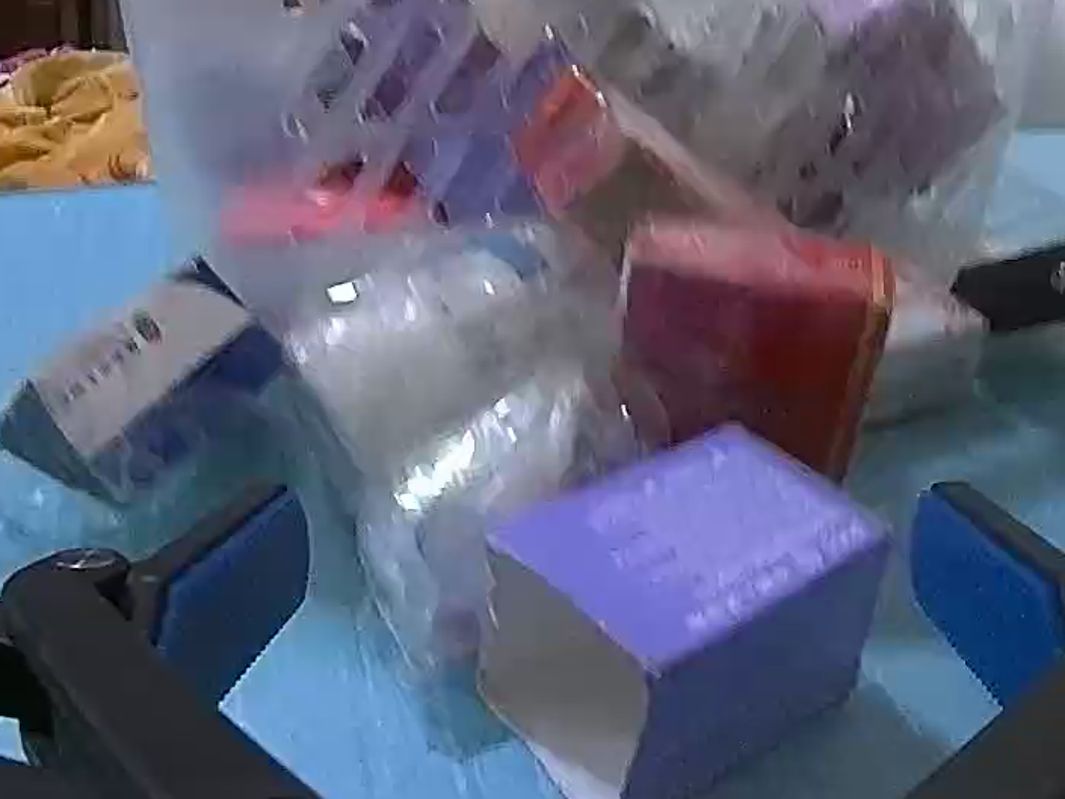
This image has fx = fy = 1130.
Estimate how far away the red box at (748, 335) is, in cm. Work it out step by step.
True size ≈ 4.8 cm
Edges: (623, 305), (875, 367)
Size in pixels = √((875 - 623)² + (367 - 305)²) = 260 px
Distance = focal length × true size / size in pixels = 1130 × 4.8 / 260 = 20.9 cm
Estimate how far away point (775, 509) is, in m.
0.152
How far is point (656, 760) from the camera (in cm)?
14.3
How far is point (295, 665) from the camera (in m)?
0.184
